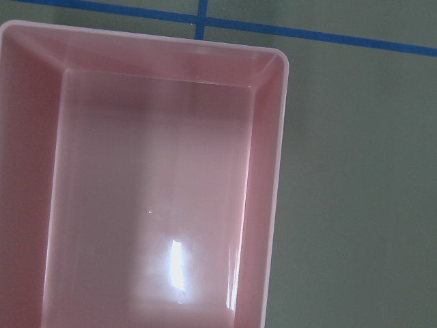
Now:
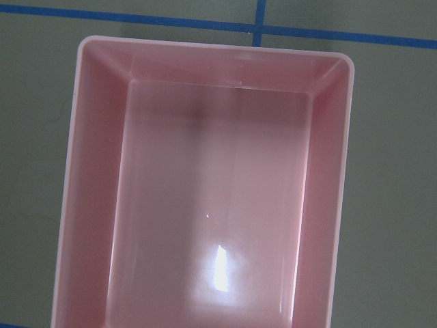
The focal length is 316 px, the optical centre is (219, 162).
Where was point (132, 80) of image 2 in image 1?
[66, 70]
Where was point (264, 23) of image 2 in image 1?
[207, 15]
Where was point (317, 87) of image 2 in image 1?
[258, 81]
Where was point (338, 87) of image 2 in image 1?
[275, 82]
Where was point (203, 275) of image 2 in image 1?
[146, 272]
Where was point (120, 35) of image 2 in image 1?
[53, 20]
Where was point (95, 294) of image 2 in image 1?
[28, 298]
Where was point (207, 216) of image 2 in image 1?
[149, 212]
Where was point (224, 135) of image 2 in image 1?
[167, 129]
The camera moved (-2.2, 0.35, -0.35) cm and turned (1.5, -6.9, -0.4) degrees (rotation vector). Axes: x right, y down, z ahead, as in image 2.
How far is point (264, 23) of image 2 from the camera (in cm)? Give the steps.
Match in image 1: (207, 15)
Lens distortion: small
Without the rotation = (207, 15) rotated by (-1.5, 6.9, 0.4) degrees = (246, 25)
Shift in x = 246 − 264 = -18 px
Pixels from centre = 246 − 219 = 27 px
Depth = (focal length × move right − pixels from centre × move ahead) / shift = (316 × (-2.2) − 27 × (-0.35)) / (-18) = (-695.2 − (-9.45)) / (-18) = -685.75 / (-18) = 38.1 cm
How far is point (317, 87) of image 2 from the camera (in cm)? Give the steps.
Match in image 1: (258, 81)
Lens distortion: small
Without the rotation = (258, 81) rotated by (-1.5, 6.9, 0.4) degrees = (298, 88)
Shift in x = 298 − 317 = -19 px
Pixels from centre = 298 − 219 = 79 px
Depth = (focal length × move right − pixels from centre × move ahead) / shift = (316 × (-2.2) − 79 × (-0.35)) / (-19) = (-695.2 − (-27.65)) / (-19) = -667.55 / (-19) = 35.1 cm
